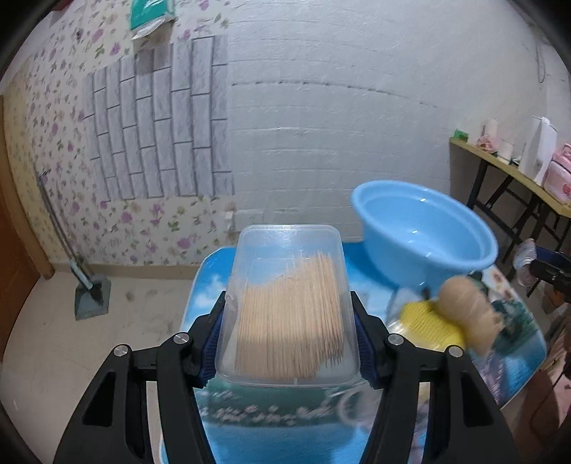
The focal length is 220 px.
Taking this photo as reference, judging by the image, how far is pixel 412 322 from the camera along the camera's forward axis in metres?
0.18

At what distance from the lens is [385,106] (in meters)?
0.61

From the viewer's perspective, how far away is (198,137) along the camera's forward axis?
2.123 ft

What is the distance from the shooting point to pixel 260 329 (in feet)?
0.27

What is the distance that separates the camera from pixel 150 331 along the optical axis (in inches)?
30.13

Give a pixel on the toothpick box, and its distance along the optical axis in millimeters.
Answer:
(289,307), 89 millimeters

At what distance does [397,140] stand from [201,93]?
714mm

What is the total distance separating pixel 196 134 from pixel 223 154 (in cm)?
12.2

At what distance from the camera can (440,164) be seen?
0.75 metres

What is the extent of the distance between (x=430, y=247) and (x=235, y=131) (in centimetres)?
65.4

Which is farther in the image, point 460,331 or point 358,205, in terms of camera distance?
point 358,205

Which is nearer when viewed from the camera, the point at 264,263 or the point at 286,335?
the point at 286,335

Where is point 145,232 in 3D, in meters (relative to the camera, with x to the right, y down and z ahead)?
(-0.647, -0.030, 0.848)

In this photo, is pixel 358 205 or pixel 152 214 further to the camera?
pixel 152 214

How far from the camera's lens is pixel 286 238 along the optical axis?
0.396 feet

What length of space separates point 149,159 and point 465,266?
92.0cm

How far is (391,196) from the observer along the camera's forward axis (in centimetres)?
38.4

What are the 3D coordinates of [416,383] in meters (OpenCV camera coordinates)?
(0.040, 0.045, 0.048)
